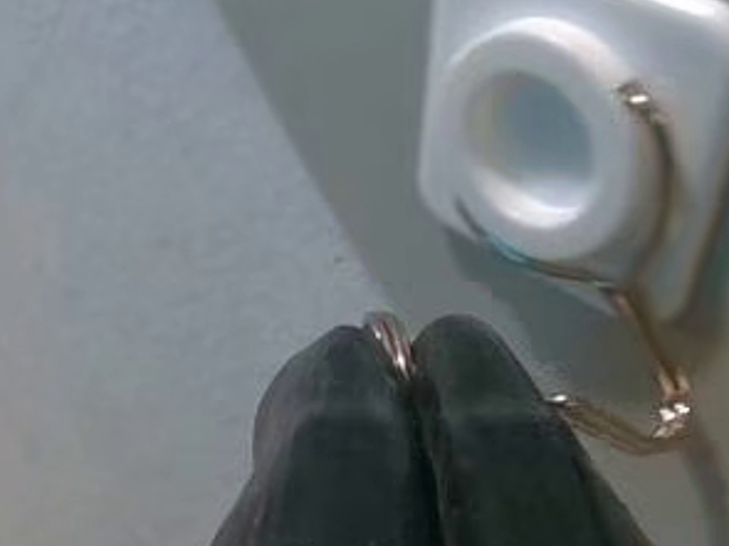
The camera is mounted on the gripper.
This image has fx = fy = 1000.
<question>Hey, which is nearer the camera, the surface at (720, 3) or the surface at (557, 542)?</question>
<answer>Of the two, the surface at (720, 3) and the surface at (557, 542), the one nearest the camera is the surface at (557, 542).</answer>
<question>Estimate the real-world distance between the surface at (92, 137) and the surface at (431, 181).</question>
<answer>The distance from the surface at (92, 137) to the surface at (431, 181) is 106 mm.</answer>
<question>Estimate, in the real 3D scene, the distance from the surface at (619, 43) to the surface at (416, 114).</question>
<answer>The surface at (619, 43) and the surface at (416, 114) sit about 34 mm from each other.</answer>
